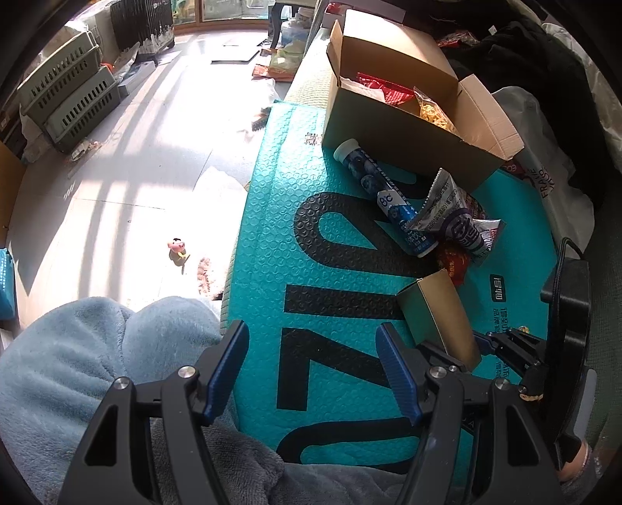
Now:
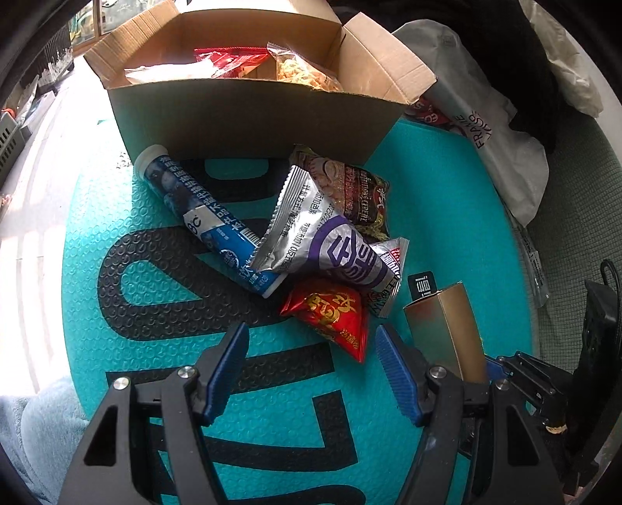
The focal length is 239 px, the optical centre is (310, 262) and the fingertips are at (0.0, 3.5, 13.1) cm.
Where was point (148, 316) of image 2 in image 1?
[338, 250]
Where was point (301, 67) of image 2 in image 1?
[439, 114]
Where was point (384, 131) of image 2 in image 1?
[487, 175]
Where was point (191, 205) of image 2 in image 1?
[385, 187]
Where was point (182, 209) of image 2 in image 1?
[379, 188]
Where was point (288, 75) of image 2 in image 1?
[430, 118]
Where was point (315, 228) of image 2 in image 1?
[447, 213]
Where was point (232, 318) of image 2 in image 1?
[394, 267]
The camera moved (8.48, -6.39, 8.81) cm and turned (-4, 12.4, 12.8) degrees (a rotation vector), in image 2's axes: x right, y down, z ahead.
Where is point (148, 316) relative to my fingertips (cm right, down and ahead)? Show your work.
Same point in image 1: (338, 250)
Lens distortion: too large to triangulate
Estimated depth ≈ 13.4 cm
Right of the camera ≈ -11.2 cm
Down from the camera ≈ 3.7 cm
From the fingertips = (right, down, depth) − fingertips = (-11.2, 3.7, 13.4) − (0.0, 3.5, 13.1) = (-11.2, 0.2, 0.3) cm
Would closing now pinch that exact spot? no
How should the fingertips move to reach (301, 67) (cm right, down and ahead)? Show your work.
Same point in image 1: (439, 114)
Lens distortion: too large to triangulate
Estimated depth ≈ 18.4 cm
Right of the camera ≈ -0.9 cm
Down from the camera ≈ -20.1 cm
From the fingertips = (right, down, depth) − fingertips = (-0.9, -20.1, 18.4) − (0.0, 3.5, 13.1) = (-0.9, -23.6, 5.3) cm
Would closing now pinch that exact spot? no
